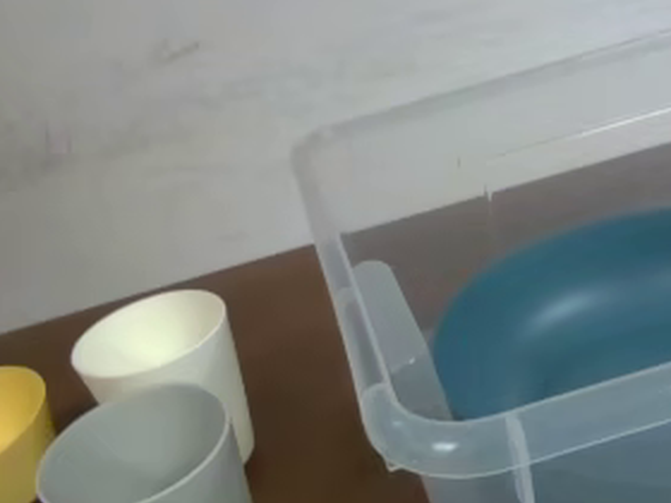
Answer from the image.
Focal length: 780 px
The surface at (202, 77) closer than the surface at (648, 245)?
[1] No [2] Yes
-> [1] No
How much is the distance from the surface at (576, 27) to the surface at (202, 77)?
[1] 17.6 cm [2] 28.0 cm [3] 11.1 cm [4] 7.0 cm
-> [2] 28.0 cm
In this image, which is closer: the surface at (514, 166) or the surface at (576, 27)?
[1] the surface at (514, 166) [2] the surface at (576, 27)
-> [1] the surface at (514, 166)
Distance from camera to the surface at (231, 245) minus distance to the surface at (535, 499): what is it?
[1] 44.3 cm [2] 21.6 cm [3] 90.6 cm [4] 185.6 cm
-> [1] 44.3 cm
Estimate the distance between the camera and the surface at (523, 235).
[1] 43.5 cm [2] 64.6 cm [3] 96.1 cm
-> [1] 43.5 cm
